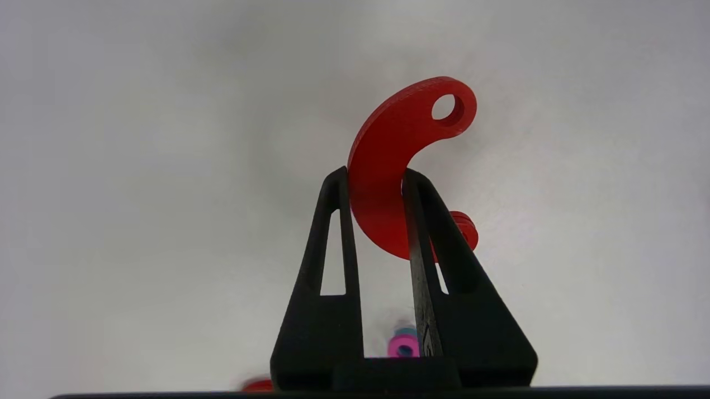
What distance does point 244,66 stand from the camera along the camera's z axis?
18.8 cm

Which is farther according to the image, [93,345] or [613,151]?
[93,345]

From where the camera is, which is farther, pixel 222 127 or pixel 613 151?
pixel 222 127

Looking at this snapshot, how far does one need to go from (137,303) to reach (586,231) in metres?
0.27

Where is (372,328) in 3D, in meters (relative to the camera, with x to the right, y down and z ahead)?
(0.010, 0.076, 0.213)

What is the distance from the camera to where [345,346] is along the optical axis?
0.229 feet

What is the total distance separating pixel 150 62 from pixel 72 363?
224 mm

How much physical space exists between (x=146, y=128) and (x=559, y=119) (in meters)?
0.22

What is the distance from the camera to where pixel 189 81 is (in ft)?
0.64

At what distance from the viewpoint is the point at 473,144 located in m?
0.18

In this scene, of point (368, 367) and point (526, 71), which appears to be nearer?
point (368, 367)

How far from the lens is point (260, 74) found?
0.19 meters

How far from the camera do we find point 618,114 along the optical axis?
16.7 cm

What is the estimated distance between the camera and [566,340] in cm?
19.7

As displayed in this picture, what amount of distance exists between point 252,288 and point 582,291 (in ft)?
0.60

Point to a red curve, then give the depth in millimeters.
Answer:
(399,138), 120 millimeters

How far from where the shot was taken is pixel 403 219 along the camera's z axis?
0.14m

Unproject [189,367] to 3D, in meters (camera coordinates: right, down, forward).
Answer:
(-0.111, 0.113, 0.241)
